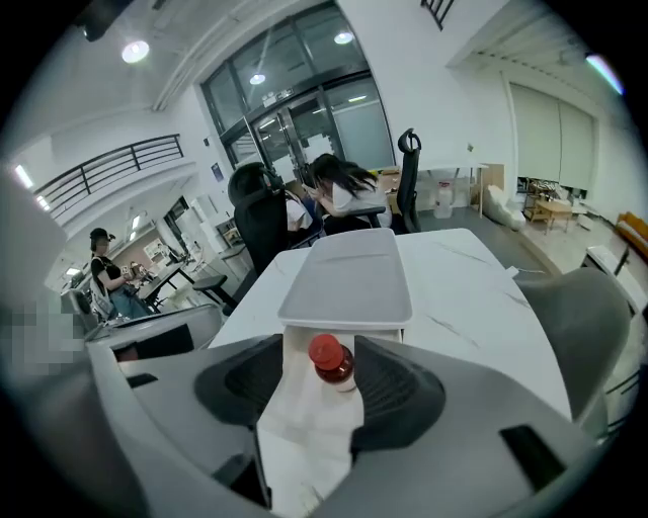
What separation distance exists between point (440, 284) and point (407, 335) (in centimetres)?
13.5

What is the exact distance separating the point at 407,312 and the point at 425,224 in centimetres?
231.8

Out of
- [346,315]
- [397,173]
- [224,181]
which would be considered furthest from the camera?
[224,181]

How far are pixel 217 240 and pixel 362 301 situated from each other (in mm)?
4612

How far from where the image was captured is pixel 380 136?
6.908 ft

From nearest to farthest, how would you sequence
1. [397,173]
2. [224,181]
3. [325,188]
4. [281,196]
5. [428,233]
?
[428,233], [281,196], [325,188], [397,173], [224,181]

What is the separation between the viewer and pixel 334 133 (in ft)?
7.337

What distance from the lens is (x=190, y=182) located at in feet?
10.825

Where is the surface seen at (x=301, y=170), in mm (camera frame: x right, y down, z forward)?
(-402, -1867, 2791)

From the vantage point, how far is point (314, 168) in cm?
100.3

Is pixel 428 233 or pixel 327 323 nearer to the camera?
pixel 327 323

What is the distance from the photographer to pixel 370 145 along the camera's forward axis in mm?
2248

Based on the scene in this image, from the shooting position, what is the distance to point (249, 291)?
0.458 m

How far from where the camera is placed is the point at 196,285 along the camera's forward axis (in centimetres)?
66.2

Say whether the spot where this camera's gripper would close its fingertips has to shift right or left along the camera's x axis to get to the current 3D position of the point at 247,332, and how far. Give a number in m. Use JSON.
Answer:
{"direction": "left", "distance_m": 0.168}

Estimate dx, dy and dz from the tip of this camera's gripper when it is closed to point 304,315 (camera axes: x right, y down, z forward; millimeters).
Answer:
(-18, 23, 110)

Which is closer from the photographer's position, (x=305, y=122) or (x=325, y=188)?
(x=325, y=188)

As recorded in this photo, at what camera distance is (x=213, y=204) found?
3595 mm

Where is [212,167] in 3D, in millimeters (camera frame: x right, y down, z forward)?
(-2657, -2337, 2905)

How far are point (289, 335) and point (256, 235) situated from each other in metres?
0.493

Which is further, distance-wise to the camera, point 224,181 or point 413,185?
point 224,181

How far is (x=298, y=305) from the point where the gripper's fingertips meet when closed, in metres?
0.134

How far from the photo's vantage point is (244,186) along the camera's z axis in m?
0.579

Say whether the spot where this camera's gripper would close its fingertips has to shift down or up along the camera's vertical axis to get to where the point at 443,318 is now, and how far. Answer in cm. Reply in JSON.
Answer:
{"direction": "down", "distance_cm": 3.9}

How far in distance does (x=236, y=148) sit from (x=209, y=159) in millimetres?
730

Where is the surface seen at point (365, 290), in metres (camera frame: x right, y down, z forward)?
(0.064, 0.040, 0.216)

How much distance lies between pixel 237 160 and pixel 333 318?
4.368 m
